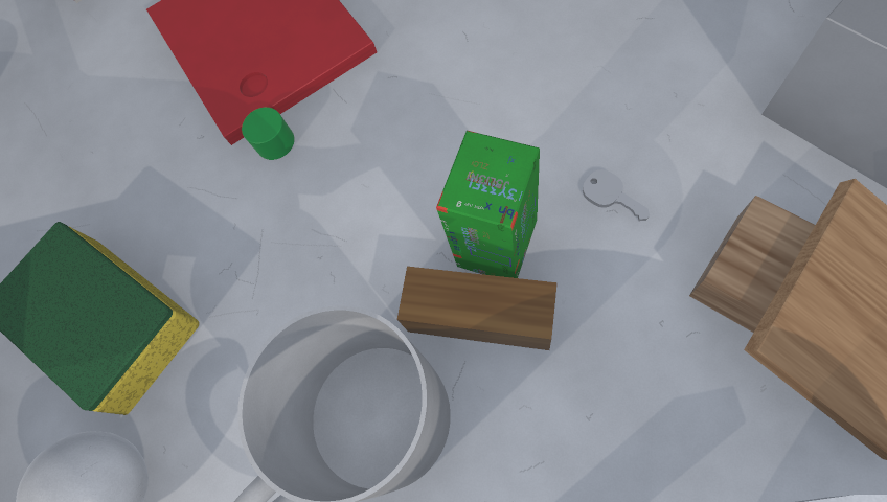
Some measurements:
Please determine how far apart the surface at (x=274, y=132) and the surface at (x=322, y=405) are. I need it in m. 0.17
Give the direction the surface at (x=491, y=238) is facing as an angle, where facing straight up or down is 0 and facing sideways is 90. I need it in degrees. 90
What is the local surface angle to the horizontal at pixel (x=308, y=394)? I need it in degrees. 88
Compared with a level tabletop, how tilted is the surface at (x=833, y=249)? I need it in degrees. 23
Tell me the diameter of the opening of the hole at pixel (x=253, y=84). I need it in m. 0.02
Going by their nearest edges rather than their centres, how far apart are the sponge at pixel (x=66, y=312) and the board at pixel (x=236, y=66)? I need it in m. 0.10
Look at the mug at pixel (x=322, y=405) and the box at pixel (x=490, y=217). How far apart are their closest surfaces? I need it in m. 0.05
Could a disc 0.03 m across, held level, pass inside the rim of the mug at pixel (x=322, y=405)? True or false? True.
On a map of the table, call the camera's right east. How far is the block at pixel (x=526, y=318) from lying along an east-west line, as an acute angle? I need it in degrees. 9
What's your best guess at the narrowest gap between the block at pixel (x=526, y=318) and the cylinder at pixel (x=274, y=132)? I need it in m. 0.13
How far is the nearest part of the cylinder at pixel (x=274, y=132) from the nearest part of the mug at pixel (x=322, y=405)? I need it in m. 0.14
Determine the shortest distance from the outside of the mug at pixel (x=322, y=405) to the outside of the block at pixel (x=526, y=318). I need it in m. 0.01
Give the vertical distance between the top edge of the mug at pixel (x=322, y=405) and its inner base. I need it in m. 0.08
